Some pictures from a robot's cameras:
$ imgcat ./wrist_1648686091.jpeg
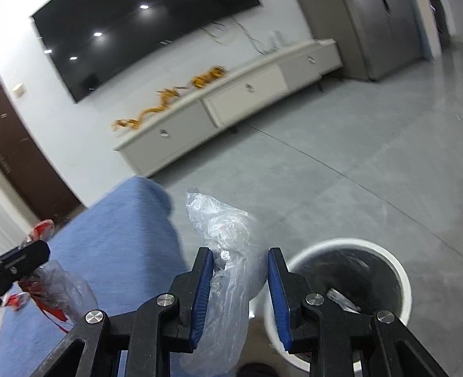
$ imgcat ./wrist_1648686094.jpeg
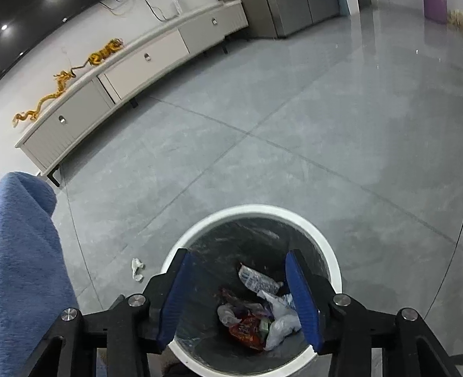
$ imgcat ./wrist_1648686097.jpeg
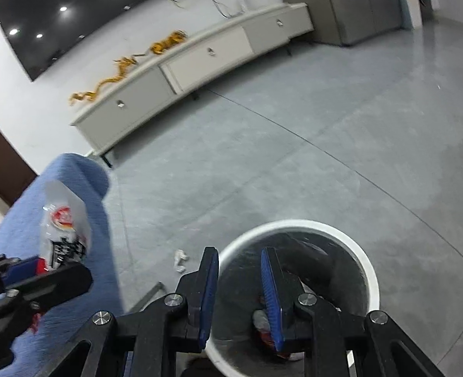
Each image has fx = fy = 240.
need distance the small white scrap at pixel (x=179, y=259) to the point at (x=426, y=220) roughly 2.4 feet
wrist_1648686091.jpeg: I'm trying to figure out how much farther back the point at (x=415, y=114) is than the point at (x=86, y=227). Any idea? roughly 1.7 feet
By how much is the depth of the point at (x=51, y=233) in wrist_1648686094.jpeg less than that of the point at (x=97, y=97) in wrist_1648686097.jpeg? 3.0 feet
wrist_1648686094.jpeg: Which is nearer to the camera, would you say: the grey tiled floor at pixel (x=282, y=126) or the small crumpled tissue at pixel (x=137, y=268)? the small crumpled tissue
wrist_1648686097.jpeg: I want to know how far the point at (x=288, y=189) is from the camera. roughly 2.4 feet
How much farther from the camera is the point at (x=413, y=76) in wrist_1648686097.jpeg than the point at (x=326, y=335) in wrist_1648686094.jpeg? 2.7 feet
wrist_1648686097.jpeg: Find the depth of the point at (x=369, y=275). roughly 0.8 feet
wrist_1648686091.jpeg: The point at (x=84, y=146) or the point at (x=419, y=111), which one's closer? the point at (x=419, y=111)
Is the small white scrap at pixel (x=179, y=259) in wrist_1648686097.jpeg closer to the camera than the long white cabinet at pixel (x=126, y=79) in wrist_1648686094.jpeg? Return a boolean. true
